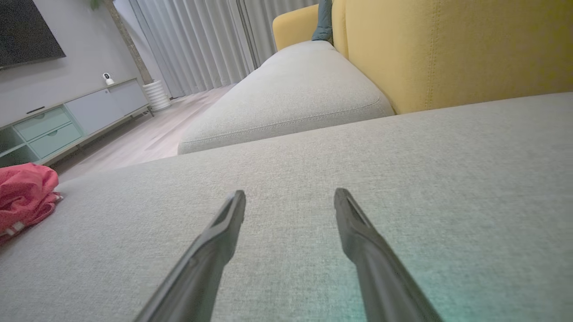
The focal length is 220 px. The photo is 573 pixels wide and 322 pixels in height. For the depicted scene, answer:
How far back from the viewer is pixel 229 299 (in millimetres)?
124

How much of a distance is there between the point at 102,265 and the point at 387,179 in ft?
0.786

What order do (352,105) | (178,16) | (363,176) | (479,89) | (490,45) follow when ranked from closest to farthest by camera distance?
(363,176)
(490,45)
(479,89)
(352,105)
(178,16)

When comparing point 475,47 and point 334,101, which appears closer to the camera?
point 475,47

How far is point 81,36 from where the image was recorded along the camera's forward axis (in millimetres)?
2353

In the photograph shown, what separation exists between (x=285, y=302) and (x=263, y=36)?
3.739m

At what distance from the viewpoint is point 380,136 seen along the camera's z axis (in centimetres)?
24.6

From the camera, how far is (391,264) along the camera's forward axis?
6.6 centimetres

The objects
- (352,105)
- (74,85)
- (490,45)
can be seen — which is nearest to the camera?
(490,45)

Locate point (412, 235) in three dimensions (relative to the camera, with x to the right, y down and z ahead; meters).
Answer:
(0.074, 0.034, 0.129)

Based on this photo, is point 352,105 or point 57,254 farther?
point 352,105

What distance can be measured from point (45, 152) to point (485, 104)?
101.93 inches

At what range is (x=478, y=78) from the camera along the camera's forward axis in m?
0.356

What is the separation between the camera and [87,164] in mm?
1795

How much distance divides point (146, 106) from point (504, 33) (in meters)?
3.289

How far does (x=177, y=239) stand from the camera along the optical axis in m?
0.176

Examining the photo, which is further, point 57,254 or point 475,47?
point 475,47

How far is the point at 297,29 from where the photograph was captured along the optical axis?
2315 millimetres

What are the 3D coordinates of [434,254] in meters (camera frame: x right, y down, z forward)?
(0.080, 0.041, 0.117)

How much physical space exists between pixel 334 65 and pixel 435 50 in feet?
1.635

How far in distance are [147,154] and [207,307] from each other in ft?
6.140

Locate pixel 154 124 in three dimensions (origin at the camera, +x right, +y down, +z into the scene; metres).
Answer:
(-1.471, -0.609, 2.431)

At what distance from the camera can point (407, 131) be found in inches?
9.56
